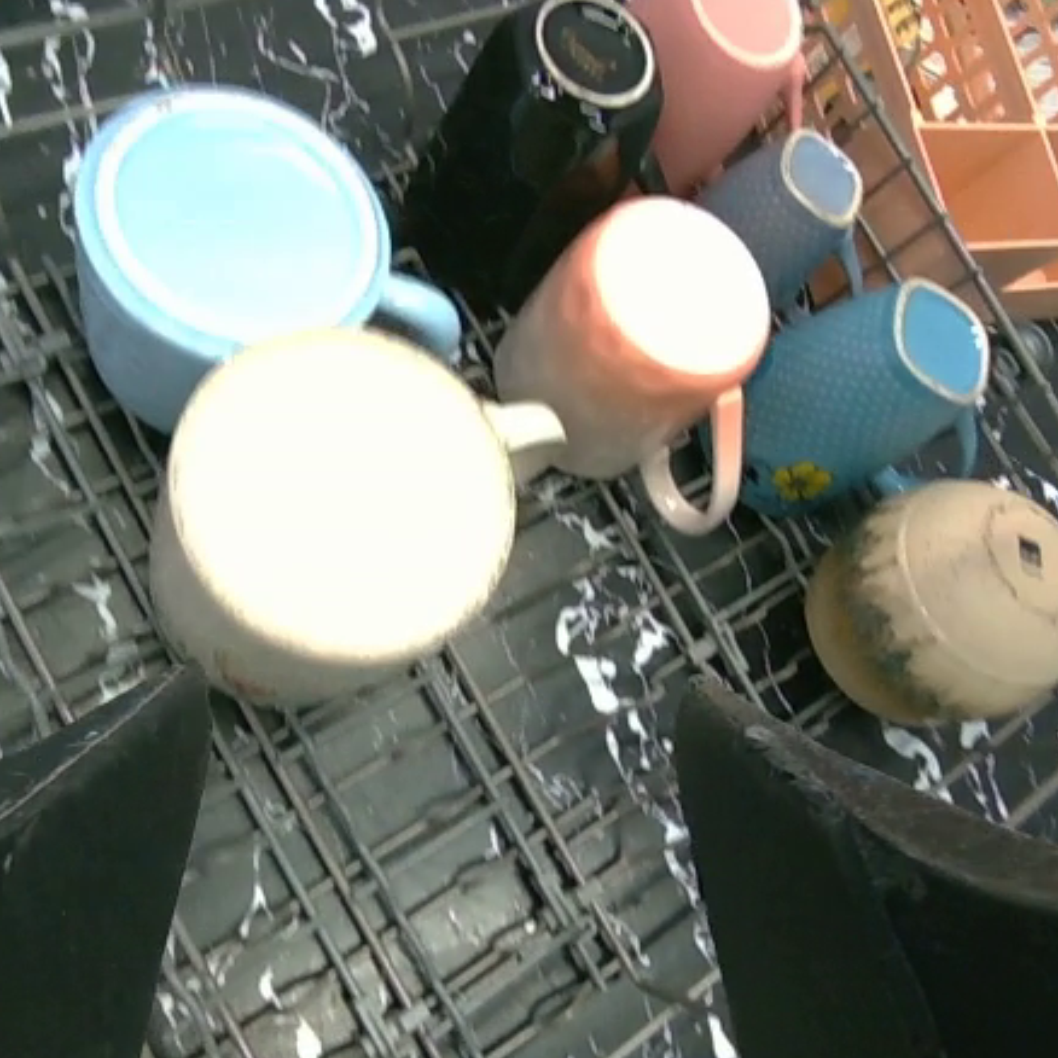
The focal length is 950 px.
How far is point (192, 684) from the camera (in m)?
0.143
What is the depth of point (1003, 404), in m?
0.528
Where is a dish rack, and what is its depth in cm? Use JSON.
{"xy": [436, 911], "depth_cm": 36.7}
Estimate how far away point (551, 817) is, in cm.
38.9
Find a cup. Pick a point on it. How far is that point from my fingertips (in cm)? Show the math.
Where the fingertips would meet: pixel (436, 695), depth: about 14.9 cm
Cup: pixel (233, 230), depth: about 30.1 cm
Ahead = object depth - fingertip depth = 30.1 - 14.9 = 15.2 cm
Right of the fingertips: about -6.7 cm
Down from the fingertips: about -12.9 cm
Distance = sqrt(ahead^2 + right^2 + down^2) = sqrt(15.2^2 + (-6.7)^2 + (-12.9)^2) = 21.0 cm
